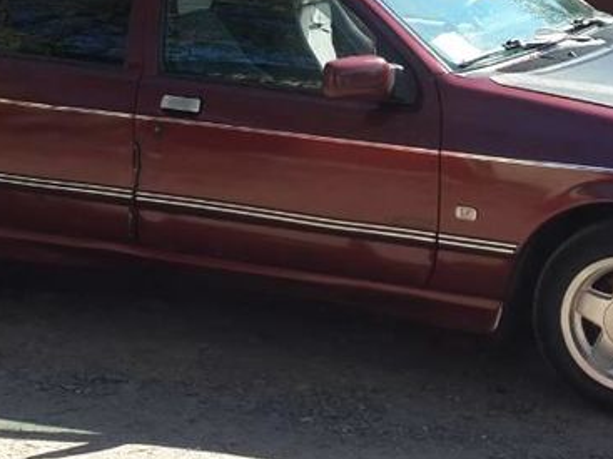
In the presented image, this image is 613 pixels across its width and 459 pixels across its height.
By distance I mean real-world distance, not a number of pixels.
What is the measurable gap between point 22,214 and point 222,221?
888 millimetres

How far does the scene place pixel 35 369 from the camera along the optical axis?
5.86 m

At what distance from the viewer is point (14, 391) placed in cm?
564

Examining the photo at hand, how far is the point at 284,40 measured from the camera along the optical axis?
5565 mm

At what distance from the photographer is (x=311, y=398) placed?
5.50 m

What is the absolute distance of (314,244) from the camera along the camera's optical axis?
549 cm

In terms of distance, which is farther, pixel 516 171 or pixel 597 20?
pixel 597 20

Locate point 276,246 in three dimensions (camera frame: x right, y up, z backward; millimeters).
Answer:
(-103, -56, -5560)

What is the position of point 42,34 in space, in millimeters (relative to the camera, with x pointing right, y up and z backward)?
(-987, 732, -6033)

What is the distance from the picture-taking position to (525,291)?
5284 millimetres

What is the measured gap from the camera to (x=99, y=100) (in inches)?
228

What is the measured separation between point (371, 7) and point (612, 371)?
1.44 m

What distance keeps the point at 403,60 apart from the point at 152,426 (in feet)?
4.73

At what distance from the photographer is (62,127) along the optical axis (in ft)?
19.3

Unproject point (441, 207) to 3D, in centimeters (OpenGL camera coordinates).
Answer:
(44, 7, -523)

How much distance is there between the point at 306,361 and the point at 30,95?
1403mm

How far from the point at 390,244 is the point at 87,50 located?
1411 mm

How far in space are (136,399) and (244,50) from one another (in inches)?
49.5

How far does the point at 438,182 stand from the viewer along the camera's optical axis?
5.22 meters

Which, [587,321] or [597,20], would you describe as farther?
[597,20]

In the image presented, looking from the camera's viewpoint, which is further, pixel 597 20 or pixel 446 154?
pixel 597 20
